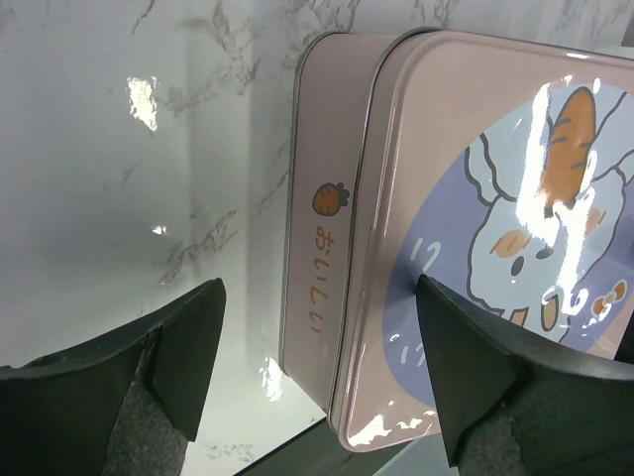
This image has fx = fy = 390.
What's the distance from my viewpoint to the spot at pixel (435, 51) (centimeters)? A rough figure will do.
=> Approximately 11 cm.
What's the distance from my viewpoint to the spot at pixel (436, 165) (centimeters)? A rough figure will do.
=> Approximately 13 cm.
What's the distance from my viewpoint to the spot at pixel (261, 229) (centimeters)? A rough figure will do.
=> Approximately 17 cm.
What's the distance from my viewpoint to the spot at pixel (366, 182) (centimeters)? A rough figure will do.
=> Approximately 13 cm.
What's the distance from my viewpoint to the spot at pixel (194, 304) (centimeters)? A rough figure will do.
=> Approximately 12 cm.
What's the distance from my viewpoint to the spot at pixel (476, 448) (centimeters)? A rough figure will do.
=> Approximately 9 cm.
